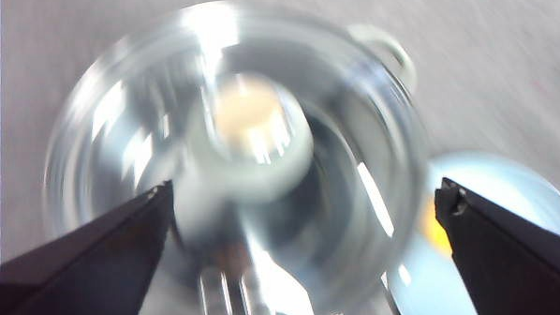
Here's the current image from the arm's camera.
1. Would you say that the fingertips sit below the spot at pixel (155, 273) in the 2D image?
No.
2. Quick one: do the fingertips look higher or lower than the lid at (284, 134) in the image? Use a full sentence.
The fingertips are lower in the image.
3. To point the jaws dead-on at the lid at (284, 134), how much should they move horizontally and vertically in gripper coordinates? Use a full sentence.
The in-plane displacement from the gripper axis to the lid at (284, 134) amounts to 1.2 centimetres to the left and 2.6 centimetres down.
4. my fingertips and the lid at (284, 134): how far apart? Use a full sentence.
Distance from the claw tips to the lid at (284, 134) is estimated at 10.7 centimetres.
